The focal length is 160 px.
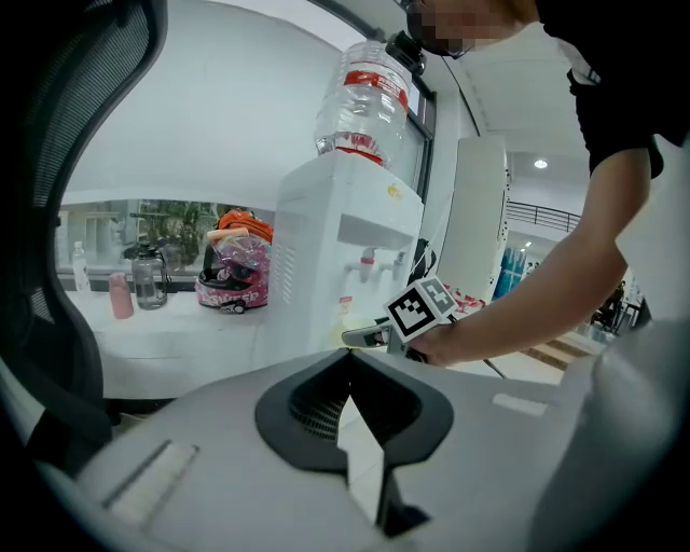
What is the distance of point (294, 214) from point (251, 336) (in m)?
0.37

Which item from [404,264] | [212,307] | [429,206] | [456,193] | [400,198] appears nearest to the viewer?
[400,198]

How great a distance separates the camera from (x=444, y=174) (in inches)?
45.61

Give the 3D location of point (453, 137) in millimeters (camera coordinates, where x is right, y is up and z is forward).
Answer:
(945, 1224, 1045)

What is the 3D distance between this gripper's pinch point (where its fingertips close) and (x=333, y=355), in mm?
21

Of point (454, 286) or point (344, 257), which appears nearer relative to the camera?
point (344, 257)

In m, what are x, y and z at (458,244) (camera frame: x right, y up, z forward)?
(0.869, 0.231, 1.121)

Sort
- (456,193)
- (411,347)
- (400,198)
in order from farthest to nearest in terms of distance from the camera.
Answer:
1. (456,193)
2. (400,198)
3. (411,347)

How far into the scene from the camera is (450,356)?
21.7cm

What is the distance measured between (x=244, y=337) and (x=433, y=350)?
473 mm

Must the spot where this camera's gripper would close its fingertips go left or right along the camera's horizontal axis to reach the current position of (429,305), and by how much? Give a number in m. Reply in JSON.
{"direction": "right", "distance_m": 0.115}

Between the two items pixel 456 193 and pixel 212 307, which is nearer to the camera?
pixel 212 307

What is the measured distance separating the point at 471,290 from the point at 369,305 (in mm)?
1093

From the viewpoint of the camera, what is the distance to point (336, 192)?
8.45 inches

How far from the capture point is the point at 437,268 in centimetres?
126.1

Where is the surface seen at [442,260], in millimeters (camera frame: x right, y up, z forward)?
(778, 109, 1224)

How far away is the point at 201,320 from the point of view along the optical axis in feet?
1.29

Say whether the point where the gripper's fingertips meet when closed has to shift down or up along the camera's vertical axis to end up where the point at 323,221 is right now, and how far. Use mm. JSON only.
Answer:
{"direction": "up", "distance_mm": 126}

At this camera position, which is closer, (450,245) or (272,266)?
(272,266)

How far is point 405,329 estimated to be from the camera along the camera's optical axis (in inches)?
9.45

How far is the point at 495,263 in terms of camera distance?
0.94m

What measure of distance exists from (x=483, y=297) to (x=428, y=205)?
889 millimetres

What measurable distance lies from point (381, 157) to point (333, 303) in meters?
0.34

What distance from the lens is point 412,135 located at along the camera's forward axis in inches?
43.14

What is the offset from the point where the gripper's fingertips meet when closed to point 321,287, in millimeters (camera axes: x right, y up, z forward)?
(-48, 32, 139)

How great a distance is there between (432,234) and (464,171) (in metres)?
0.60

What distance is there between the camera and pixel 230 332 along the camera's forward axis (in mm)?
399
